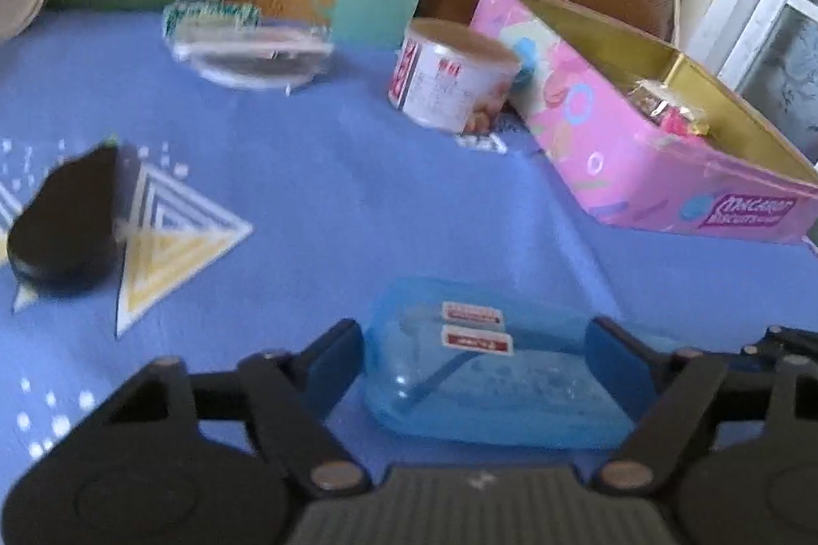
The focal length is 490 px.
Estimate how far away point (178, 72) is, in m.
0.269
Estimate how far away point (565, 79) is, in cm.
33.5
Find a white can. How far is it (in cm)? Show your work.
Pixel: (450, 78)
Opposite edges: (398, 55), (503, 104)
Span in pixels = √((503 − 398)² + (104 − 55)²) = 116 px
True span ≈ 8.0 cm
Depth = focal length × true span ÷ span in pixels = 490 × 8.0 ÷ 116 = 33.8 cm
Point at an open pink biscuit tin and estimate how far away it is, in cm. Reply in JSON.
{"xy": [654, 170], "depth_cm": 28.6}
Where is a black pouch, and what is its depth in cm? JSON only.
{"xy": [68, 230], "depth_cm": 13.5}
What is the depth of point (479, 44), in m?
0.339
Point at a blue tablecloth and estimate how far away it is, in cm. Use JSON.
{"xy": [351, 210], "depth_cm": 23.3}
